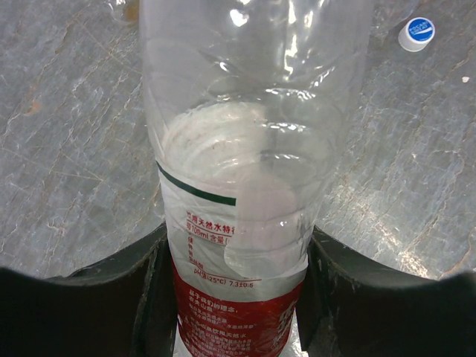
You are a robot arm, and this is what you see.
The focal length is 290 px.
Q1. Could a parallel gripper set to 0.01 m close around the blue logo at column 420, row 27? Reply YES or NO.
A1. NO

